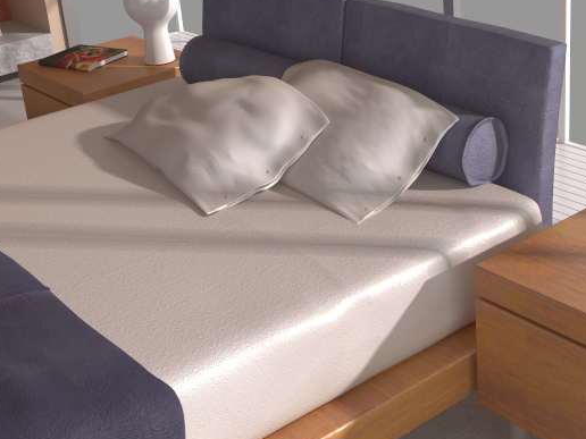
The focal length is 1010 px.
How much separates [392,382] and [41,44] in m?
4.22

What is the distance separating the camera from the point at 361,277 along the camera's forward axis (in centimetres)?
233

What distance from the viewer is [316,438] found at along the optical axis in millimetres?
2240

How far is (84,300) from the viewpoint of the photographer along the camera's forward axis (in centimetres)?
235

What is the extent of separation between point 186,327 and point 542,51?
3.88 ft

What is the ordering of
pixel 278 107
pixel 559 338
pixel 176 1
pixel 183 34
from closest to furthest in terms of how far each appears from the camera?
pixel 559 338 < pixel 278 107 < pixel 176 1 < pixel 183 34

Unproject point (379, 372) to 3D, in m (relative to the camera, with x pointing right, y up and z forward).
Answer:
(0.21, -0.36, 2.41)

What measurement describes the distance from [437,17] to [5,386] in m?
1.62

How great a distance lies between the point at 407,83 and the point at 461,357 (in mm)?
932

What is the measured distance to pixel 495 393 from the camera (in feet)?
7.99

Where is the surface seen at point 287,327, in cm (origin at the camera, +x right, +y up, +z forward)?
(-1, -23, 218)

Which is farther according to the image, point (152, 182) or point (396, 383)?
point (152, 182)

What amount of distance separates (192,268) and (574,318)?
2.94ft

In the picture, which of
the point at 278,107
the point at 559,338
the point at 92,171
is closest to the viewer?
the point at 559,338

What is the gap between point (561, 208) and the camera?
367 cm

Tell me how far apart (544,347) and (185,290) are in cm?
82

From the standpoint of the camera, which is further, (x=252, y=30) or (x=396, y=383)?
(x=252, y=30)

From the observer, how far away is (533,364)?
2.29 meters

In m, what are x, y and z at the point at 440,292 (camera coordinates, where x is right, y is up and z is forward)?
(0.35, -0.17, 2.44)

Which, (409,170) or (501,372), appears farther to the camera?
(409,170)

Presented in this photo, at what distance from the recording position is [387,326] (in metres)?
2.36

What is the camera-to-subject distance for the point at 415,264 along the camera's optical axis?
238 cm

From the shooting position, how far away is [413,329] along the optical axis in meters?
2.42
